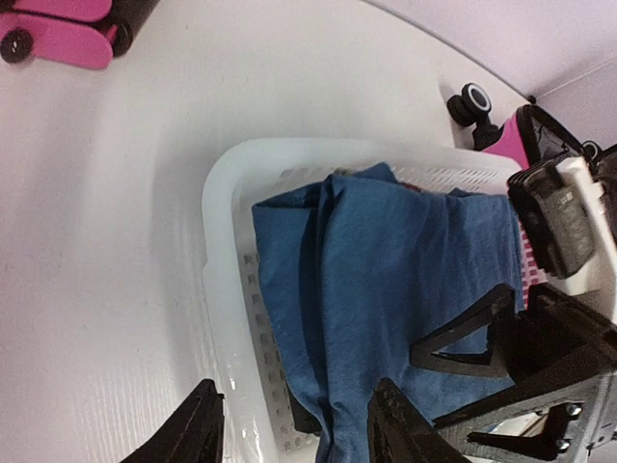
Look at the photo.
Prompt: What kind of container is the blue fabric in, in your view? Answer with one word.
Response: Basket

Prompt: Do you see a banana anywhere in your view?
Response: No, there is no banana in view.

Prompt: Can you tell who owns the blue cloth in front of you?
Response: No, I can't tell who owns it from the photo.

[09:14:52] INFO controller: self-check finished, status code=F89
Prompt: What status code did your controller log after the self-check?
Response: F89

Prompt: how far away is pixel [146, 144] from the camera in this shot
Measure in cm. Format: JSON
Response: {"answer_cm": 24.1}

